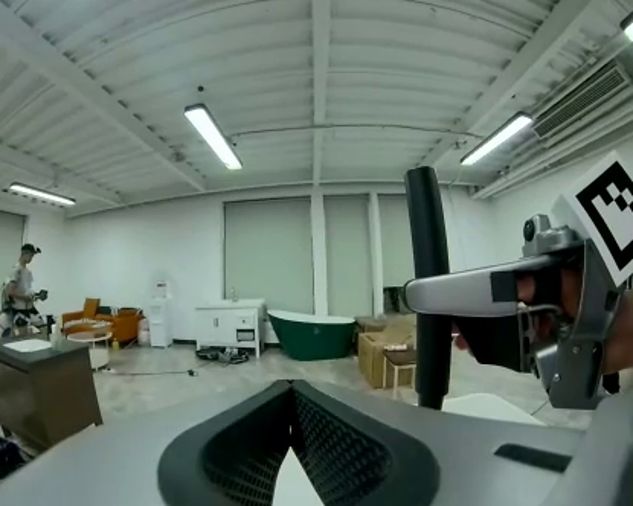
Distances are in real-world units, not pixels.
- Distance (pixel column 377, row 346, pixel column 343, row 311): 147 cm.
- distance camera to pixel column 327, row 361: 290 cm.
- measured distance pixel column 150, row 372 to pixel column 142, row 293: 178 cm.
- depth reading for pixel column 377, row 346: 218 cm.
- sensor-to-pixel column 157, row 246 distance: 346 cm.
